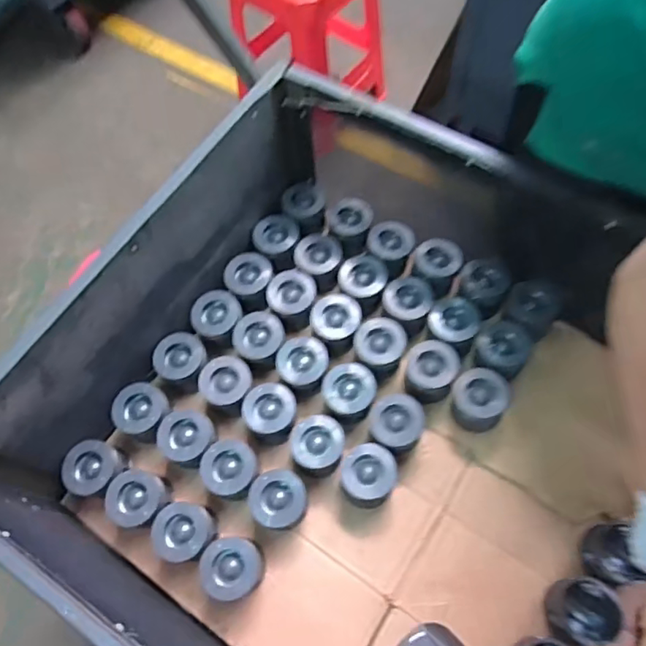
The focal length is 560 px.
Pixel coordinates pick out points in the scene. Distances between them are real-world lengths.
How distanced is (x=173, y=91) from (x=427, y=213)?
0.884 m

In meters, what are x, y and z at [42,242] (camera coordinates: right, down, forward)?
(-0.779, -0.222, 1.550)

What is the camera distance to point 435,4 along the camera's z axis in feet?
6.224

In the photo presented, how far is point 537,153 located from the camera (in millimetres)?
723

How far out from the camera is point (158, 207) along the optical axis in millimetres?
785

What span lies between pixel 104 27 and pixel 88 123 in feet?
1.247

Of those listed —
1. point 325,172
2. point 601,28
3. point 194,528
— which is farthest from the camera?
point 325,172

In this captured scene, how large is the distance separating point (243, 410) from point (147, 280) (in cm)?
25.6

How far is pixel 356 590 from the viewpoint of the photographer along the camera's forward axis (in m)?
0.846

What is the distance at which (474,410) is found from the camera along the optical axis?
0.897m

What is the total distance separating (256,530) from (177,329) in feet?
1.187

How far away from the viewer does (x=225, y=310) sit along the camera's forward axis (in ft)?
3.213

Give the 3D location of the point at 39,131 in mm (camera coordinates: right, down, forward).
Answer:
(-896, -607, 1765)

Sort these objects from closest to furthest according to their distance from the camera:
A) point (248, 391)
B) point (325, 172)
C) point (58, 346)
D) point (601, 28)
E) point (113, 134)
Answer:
point (601, 28) < point (58, 346) < point (248, 391) < point (325, 172) < point (113, 134)

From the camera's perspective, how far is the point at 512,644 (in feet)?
2.536

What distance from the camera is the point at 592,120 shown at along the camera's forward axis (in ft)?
2.113

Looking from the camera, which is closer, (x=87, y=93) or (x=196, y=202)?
(x=196, y=202)

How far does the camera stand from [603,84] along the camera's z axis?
2.001 feet

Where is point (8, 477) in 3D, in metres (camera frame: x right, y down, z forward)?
(-0.451, 0.221, 0.799)

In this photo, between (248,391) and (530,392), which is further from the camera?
(530,392)

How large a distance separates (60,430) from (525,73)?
2.690 feet

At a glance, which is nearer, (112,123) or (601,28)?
(601,28)

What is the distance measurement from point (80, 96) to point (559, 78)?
1643mm
